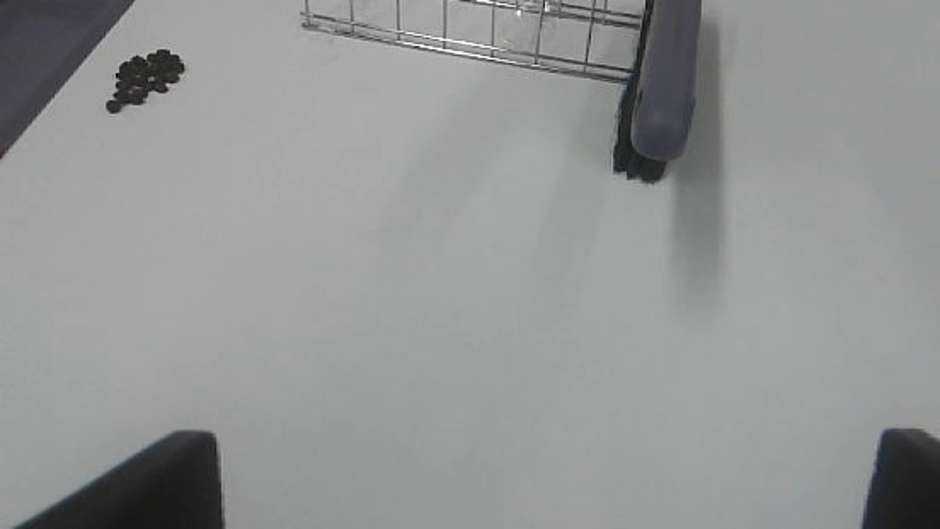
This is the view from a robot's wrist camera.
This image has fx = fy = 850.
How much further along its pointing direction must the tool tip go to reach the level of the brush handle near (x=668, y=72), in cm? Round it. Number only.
31
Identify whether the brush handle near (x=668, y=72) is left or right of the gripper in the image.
right
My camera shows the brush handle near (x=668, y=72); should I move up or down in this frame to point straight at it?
up
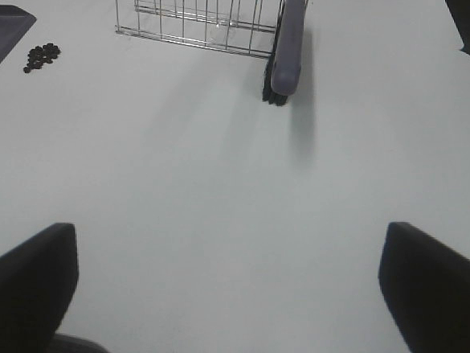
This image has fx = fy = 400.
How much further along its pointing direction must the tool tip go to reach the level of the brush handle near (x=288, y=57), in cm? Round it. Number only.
30
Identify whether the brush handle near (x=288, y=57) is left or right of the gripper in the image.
right
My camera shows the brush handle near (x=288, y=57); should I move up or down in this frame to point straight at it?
up
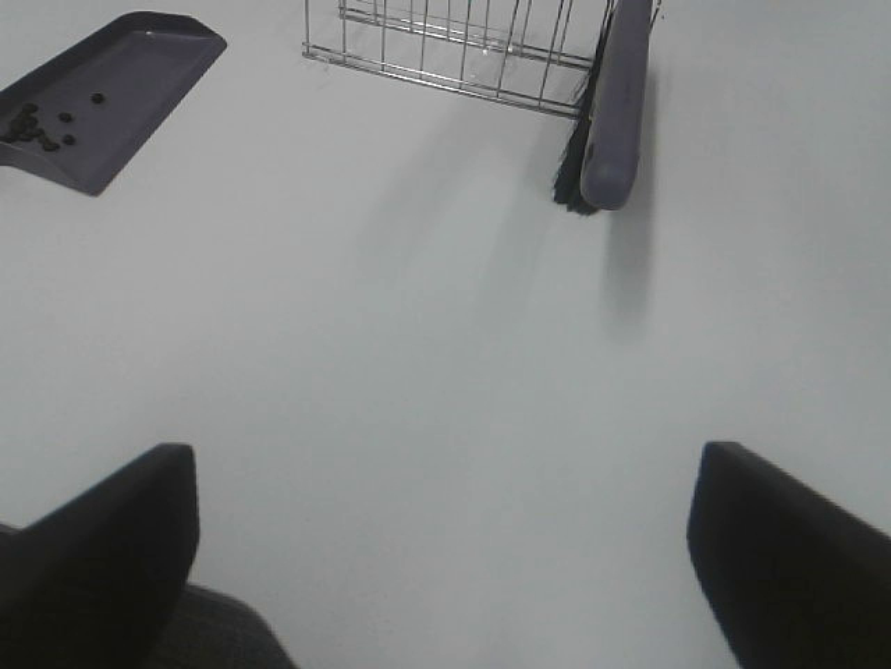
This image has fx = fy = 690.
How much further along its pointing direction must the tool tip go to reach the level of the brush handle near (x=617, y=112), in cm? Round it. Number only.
30
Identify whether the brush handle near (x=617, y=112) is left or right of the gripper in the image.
right
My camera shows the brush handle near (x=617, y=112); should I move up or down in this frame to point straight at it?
up
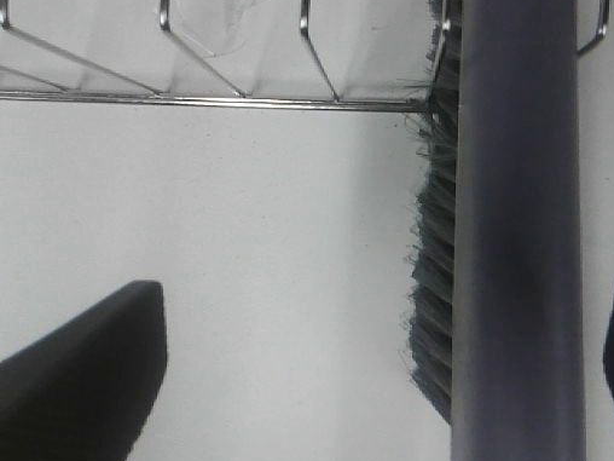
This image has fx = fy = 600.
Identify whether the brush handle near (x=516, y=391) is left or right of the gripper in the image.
right
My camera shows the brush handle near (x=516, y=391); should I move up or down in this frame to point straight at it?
down
